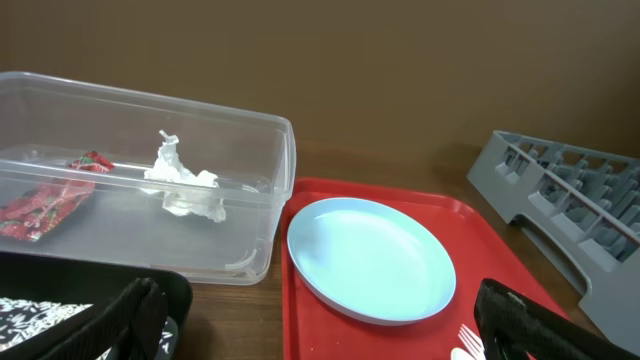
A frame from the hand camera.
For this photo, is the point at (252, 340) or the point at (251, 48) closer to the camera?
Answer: the point at (252, 340)
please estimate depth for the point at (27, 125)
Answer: ~0.373 metres
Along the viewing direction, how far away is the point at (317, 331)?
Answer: ~0.277 metres
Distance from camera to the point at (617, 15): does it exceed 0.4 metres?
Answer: yes
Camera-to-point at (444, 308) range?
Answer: ~0.330 metres
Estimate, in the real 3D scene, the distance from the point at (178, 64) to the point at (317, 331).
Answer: ~0.464 metres
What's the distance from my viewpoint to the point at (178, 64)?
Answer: ~0.525 metres
